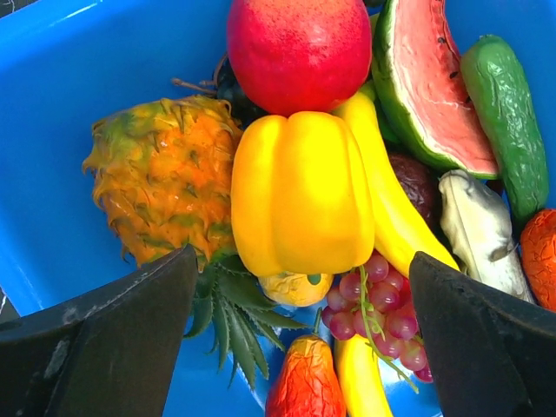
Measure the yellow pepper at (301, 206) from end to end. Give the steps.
True size ≈ 7.5 cm
Edges: (298, 112), (304, 273)
Size in pixels = √((304 − 298)² + (273 − 112)²) = 161 px
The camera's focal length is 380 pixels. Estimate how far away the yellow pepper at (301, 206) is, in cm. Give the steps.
Depth = focal length × true size / size in pixels = 380 × 7.5 / 161 = 17.7 cm
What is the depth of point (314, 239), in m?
0.170
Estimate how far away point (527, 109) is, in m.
0.213
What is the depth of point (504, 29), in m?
0.209
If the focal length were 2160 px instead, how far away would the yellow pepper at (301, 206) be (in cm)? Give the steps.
Depth = focal length × true size / size in pixels = 2160 × 7.5 / 161 = 100.6 cm
